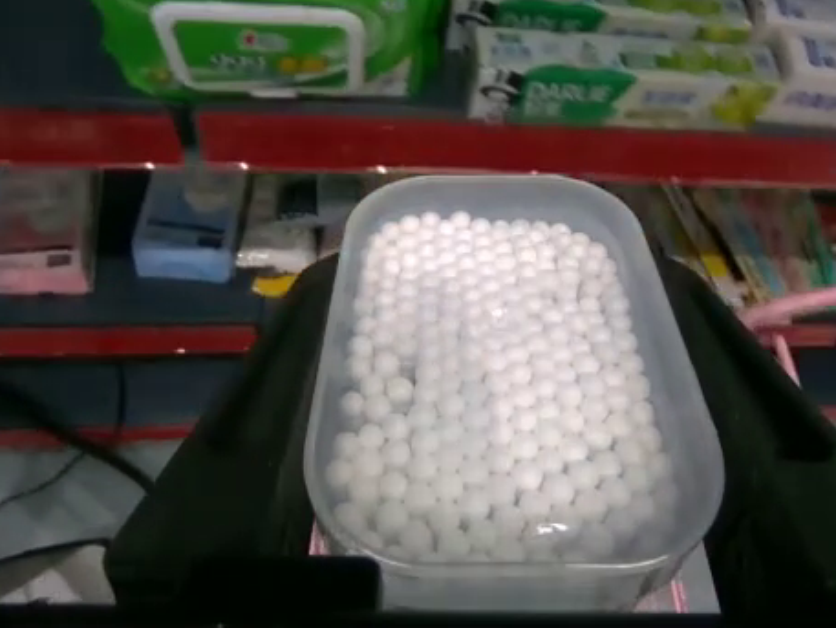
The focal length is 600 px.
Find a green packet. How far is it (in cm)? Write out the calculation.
Position in the image: (214, 32)
Opposite edges: (105, 33), (434, 33)
Apparent span = 434 - 105 = 329 px
True span ~ 19.0 cm
Depth = focal length * true span / apparent span = 600 * 19.0 / 329 = 34.7 cm
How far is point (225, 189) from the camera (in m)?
0.792
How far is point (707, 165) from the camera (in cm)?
48.0
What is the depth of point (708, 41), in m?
0.445
